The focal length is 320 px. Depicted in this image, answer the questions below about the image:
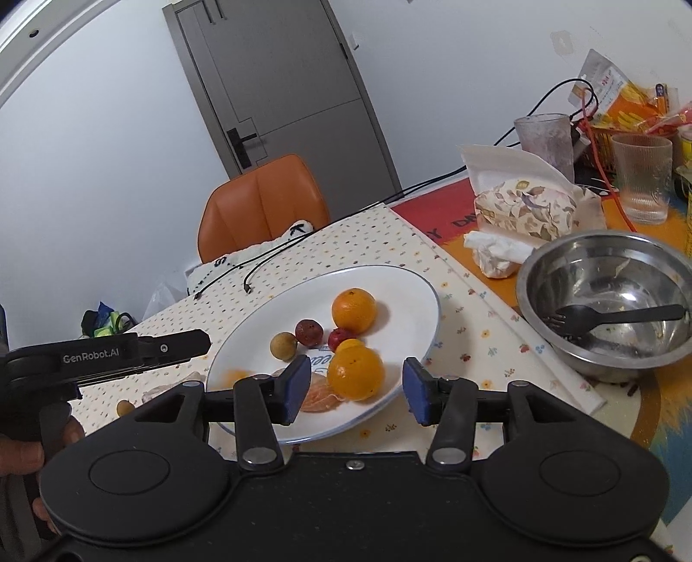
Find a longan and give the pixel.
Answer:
[124,407]

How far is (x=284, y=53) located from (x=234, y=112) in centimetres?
42.9

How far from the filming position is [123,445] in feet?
0.159

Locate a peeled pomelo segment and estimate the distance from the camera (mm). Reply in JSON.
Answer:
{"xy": [320, 396], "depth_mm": 222}

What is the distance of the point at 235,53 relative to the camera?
1.316m

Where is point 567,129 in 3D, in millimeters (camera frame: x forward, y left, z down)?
(298, -257, -191)

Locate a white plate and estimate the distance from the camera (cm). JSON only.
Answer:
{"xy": [402, 298], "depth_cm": 28.1}

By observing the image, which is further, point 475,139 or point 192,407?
point 475,139

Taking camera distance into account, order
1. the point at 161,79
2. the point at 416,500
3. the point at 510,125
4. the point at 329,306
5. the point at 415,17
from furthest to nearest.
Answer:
the point at 161,79
the point at 415,17
the point at 510,125
the point at 329,306
the point at 416,500

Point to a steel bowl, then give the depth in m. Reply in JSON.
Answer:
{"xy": [606, 346], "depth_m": 0.175}

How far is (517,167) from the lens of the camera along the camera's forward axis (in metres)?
0.284

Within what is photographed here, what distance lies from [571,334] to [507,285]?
9.7 centimetres

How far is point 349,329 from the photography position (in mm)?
277

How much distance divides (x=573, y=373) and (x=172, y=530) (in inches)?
8.54

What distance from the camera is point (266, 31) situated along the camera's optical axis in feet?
4.286

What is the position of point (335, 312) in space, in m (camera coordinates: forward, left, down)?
(0.285, 0.018, 0.024)

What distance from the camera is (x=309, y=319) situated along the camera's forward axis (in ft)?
1.075

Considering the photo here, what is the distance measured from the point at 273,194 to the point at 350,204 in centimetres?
92.9

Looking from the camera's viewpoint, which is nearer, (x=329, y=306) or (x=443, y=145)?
(x=329, y=306)

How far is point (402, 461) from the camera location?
0.056m

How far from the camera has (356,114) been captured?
1.629m

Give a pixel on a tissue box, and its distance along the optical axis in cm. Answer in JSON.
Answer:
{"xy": [523, 208], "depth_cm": 29.1}
